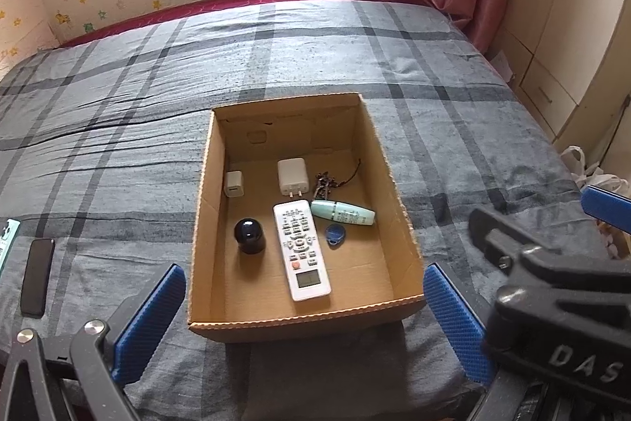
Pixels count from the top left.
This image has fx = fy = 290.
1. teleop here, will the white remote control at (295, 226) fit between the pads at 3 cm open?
no
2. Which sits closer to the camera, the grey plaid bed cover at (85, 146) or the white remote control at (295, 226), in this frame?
Comparing the grey plaid bed cover at (85, 146) and the white remote control at (295, 226), the smaller distance from the camera belongs to the white remote control.
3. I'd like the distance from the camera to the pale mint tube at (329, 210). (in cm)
The pale mint tube at (329, 210) appears at a camera distance of 38.6 cm.
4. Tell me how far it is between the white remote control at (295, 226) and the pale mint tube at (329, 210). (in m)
The straight-line distance between the white remote control at (295, 226) and the pale mint tube at (329, 210) is 0.051 m.
